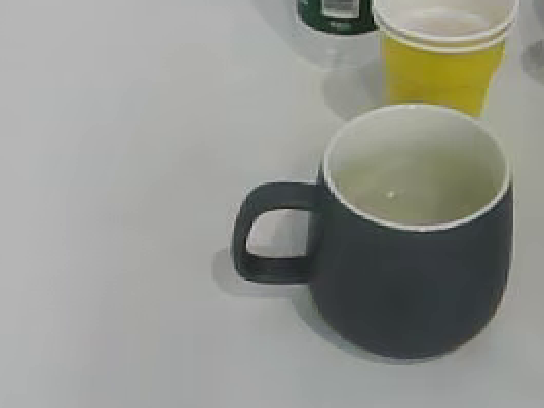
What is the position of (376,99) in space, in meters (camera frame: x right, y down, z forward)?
(0.059, -0.059, 0.572)

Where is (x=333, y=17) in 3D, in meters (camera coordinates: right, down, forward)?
(0.035, -0.104, 0.572)

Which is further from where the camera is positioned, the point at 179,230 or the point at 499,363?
the point at 179,230

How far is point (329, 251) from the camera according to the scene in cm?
41.3

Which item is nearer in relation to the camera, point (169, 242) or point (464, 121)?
point (464, 121)

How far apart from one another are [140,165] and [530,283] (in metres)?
0.209

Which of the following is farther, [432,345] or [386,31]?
[386,31]

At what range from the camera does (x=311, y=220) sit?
430 mm

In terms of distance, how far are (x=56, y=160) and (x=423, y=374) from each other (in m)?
0.231

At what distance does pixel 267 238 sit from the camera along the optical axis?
1.607 ft

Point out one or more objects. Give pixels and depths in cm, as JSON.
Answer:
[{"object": "gray cup", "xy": [415, 230], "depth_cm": 38.4}]

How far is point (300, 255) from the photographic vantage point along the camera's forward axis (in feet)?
1.580

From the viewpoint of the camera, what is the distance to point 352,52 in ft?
1.924

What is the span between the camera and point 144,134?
1.813 ft

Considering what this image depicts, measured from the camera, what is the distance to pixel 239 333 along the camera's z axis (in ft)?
1.465

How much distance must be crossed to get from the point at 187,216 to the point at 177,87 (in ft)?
0.359

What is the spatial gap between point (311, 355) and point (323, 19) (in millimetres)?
220

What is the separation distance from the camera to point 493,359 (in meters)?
0.433
